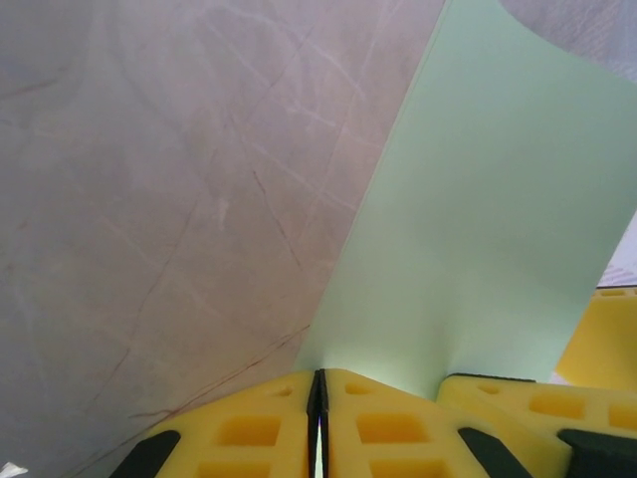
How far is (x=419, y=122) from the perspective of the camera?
3.15 inches

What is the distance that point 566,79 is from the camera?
100 millimetres

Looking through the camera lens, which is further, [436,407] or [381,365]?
[381,365]

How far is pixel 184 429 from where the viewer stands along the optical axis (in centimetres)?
6.2

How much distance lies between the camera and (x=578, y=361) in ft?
0.513

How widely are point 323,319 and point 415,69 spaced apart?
0.177 feet

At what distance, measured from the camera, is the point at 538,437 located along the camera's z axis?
68 mm

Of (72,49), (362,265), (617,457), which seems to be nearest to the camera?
(72,49)

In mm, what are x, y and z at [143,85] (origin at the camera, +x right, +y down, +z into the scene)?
(-20, -18, 46)

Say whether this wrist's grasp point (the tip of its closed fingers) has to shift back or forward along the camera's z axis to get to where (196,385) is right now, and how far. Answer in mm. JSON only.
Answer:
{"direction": "back", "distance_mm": 23}

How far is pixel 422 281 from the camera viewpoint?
98 millimetres

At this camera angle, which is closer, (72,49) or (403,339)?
(72,49)

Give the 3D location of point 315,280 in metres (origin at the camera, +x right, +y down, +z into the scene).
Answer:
(0.000, 0.008, 0.079)

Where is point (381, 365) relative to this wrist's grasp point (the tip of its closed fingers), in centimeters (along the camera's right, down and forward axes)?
(1.7, -0.2, 1.0)

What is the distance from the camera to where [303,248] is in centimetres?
7.3

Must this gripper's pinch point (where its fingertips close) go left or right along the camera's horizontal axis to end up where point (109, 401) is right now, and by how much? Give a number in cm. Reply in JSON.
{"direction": "left", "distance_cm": 3.2}

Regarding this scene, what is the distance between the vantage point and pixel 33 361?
50 millimetres

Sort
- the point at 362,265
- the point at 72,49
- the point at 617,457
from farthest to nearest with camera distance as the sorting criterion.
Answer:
the point at 362,265
the point at 617,457
the point at 72,49

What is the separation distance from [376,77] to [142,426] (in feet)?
0.238

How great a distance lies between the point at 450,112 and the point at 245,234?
0.172 ft

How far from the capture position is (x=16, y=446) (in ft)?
0.174

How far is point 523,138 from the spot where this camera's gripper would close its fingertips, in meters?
0.081

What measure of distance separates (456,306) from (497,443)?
54 millimetres

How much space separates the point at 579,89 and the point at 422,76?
0.191 feet

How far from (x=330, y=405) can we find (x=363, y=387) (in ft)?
0.033

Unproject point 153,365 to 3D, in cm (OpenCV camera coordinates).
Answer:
(-2.6, 2.0, 6.2)

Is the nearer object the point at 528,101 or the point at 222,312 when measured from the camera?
the point at 222,312
